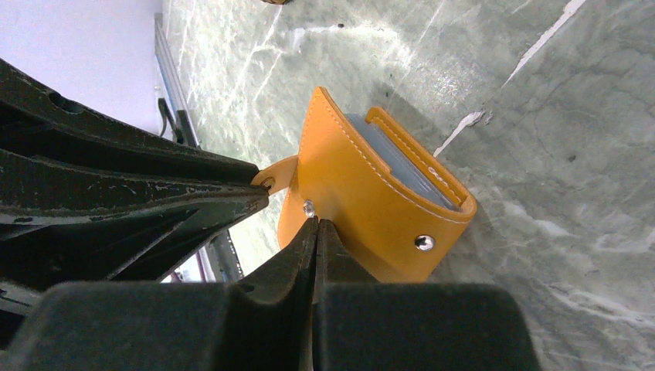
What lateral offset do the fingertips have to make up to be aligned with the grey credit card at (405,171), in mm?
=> 32 to the right
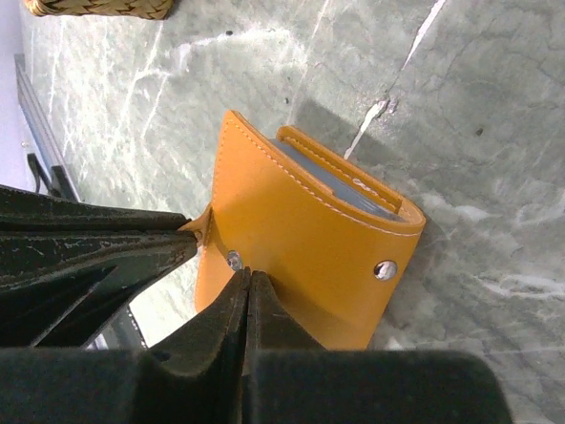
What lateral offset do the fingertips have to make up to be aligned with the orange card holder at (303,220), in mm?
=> 17 to the right
